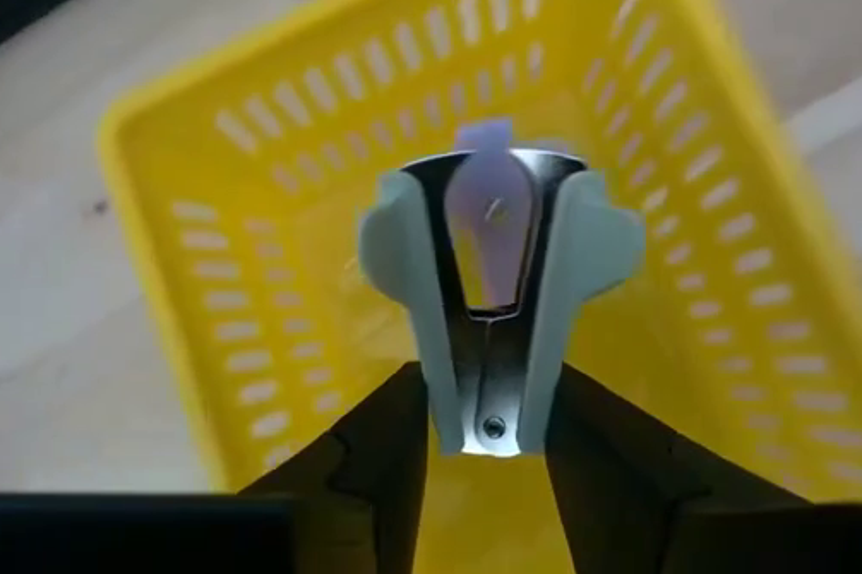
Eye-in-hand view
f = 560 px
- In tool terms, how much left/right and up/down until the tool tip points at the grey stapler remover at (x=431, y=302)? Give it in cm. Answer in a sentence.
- Slide 1.0 cm left and 2.2 cm up.
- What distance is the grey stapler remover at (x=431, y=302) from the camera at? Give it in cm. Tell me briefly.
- 9.1 cm or so.
